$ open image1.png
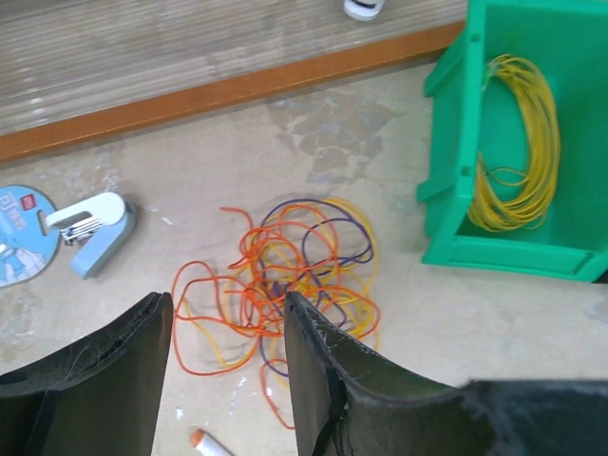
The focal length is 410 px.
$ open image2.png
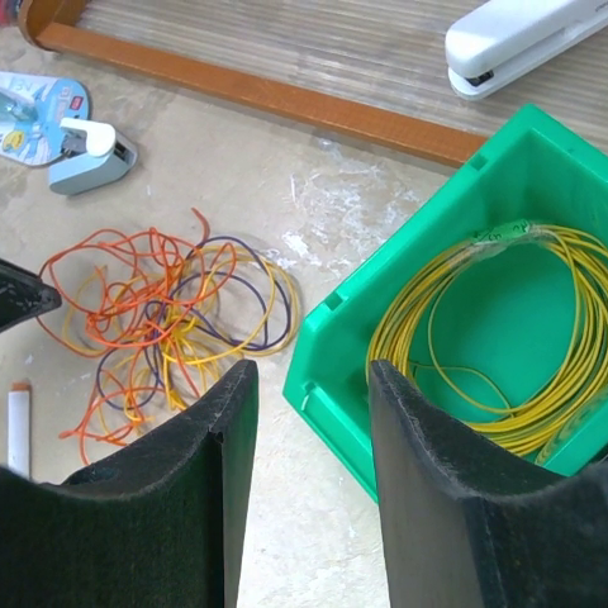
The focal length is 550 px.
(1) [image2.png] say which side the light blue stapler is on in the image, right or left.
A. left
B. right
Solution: A.
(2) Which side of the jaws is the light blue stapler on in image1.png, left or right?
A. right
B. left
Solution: B.
